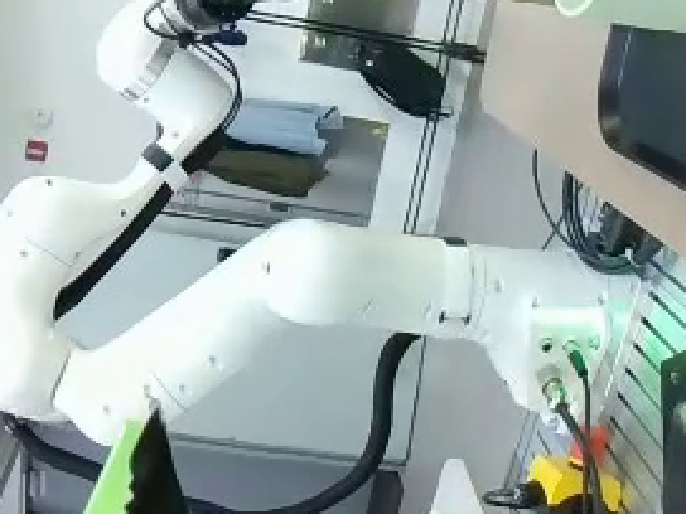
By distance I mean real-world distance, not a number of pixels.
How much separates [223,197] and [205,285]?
3.460 m

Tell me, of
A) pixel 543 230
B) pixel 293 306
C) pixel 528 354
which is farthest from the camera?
pixel 543 230

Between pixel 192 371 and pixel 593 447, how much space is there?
0.426m

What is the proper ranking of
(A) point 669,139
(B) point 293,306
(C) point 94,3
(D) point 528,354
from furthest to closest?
(C) point 94,3, (D) point 528,354, (B) point 293,306, (A) point 669,139

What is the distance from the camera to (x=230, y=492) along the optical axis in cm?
495.7

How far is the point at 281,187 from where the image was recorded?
426.2cm

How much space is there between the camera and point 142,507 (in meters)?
0.129

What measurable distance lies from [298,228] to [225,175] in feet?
11.007

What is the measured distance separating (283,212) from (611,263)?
11.581ft

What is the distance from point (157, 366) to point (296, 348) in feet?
12.087

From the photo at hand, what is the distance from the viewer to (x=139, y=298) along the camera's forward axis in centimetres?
445.9

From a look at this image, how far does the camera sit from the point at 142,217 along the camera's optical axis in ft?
3.622

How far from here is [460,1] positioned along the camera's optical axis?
4235 millimetres

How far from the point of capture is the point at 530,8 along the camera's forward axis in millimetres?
975

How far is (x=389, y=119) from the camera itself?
4.398 m

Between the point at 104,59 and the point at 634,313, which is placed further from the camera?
the point at 104,59

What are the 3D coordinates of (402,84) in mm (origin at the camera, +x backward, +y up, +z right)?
(-4179, 797, 271)

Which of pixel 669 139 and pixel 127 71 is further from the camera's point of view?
pixel 127 71

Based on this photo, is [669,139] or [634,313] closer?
[669,139]

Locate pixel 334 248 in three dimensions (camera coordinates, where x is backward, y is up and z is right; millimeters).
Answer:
(-898, 8, -9)

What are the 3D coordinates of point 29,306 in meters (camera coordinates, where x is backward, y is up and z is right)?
(-0.964, -0.057, -0.344)

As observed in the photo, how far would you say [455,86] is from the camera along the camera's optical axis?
4307 millimetres

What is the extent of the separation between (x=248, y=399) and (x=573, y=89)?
156.48 inches
